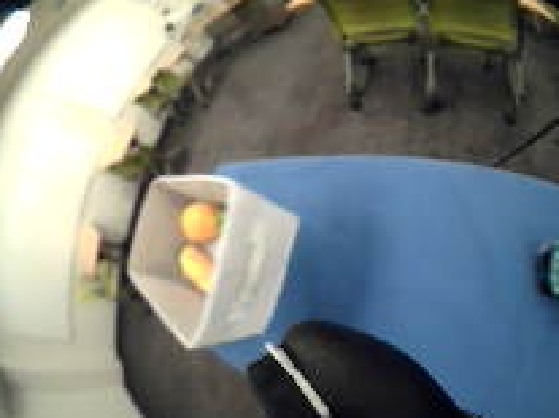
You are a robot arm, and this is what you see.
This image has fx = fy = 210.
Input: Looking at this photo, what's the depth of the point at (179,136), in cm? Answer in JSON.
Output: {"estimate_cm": 252.2}
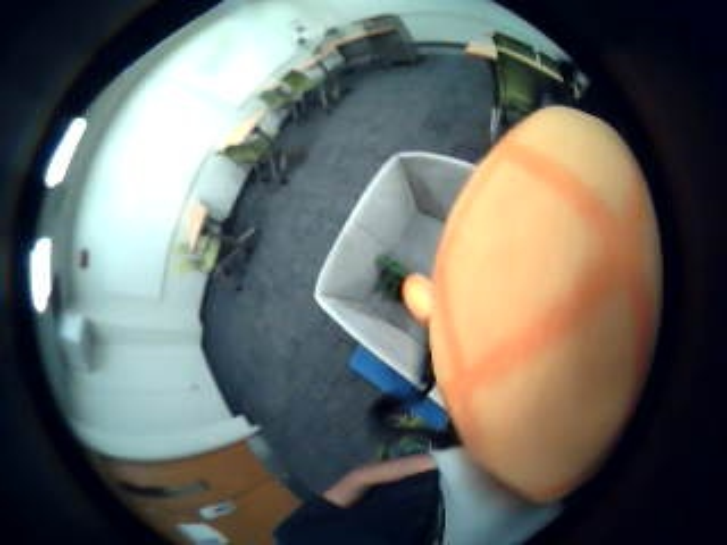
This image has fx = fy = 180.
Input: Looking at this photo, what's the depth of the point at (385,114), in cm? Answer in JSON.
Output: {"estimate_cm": 139.2}
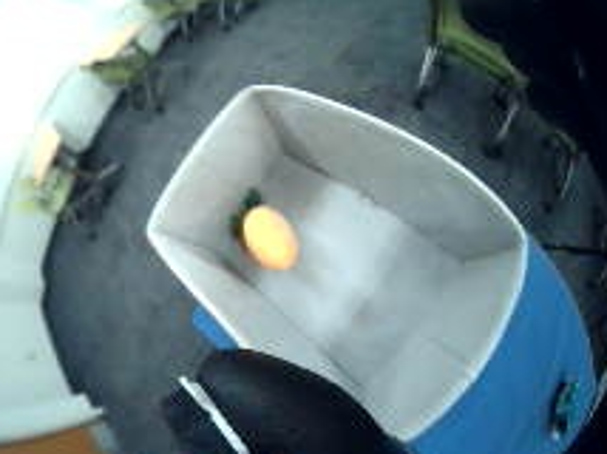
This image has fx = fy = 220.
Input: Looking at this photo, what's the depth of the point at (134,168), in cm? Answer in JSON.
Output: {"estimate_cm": 141.5}
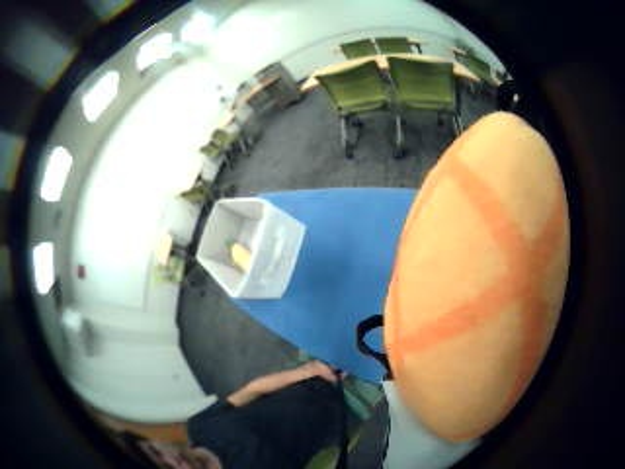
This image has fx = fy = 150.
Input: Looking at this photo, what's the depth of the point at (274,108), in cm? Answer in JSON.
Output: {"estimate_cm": 293.5}
